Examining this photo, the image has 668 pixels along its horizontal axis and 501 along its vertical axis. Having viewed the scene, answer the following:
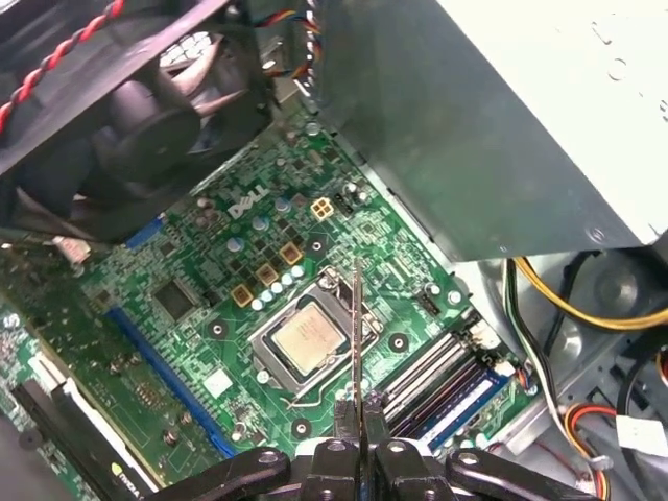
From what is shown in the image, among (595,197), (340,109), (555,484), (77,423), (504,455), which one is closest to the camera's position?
(555,484)

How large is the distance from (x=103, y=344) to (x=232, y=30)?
158mm

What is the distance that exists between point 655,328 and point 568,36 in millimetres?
223

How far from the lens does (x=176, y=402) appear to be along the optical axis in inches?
8.60

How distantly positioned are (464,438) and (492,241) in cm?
12.3

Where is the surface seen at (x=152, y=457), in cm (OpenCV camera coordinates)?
(-7.4, 8.3, 16.9)

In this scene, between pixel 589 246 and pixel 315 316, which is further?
pixel 315 316

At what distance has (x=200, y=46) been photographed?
0.17m

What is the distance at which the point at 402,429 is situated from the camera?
236 millimetres

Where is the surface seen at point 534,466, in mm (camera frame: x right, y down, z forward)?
(130, 135, 262)

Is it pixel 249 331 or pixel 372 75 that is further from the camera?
pixel 249 331

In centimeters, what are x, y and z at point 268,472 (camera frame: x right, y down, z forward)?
(-1.4, 4.8, 9.1)

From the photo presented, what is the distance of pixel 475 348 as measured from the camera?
23.5 centimetres

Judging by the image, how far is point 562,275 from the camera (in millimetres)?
265

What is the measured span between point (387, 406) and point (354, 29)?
0.19m

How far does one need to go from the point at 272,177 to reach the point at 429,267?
0.354 ft

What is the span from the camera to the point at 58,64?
0.318 ft

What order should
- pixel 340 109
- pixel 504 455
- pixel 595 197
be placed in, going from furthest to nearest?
1. pixel 504 455
2. pixel 340 109
3. pixel 595 197

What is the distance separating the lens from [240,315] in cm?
24.1

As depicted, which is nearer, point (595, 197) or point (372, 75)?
point (595, 197)

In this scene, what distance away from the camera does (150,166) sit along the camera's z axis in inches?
5.95

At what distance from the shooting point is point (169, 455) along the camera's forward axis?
0.18 metres

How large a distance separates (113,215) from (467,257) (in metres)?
0.18
